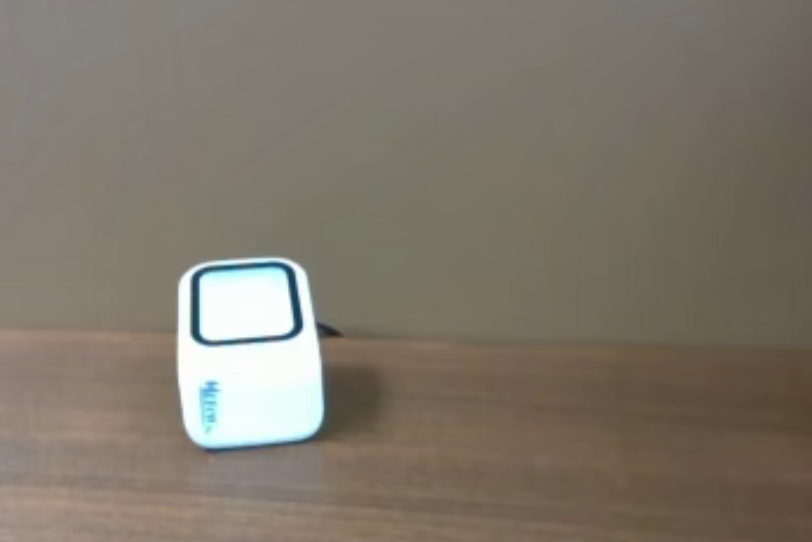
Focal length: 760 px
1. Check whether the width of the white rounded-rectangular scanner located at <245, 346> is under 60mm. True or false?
false
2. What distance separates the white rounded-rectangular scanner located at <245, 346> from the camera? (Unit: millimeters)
Looks like 483mm.
